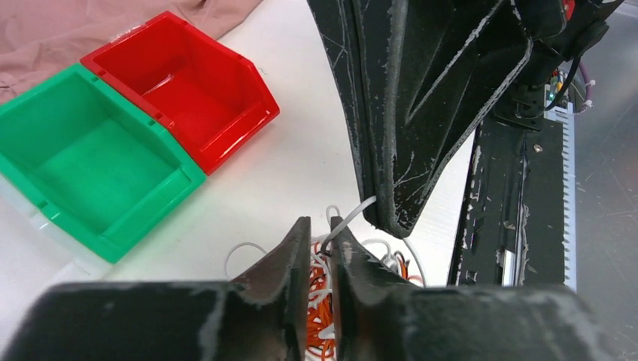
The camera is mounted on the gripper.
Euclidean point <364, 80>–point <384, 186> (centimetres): 3.2
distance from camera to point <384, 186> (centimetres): 9.9
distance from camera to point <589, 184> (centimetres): 41.3
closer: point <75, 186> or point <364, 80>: point <364, 80>
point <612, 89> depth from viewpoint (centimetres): 50.0
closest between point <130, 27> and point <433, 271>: point <433, 271>
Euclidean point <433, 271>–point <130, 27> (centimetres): 47.8
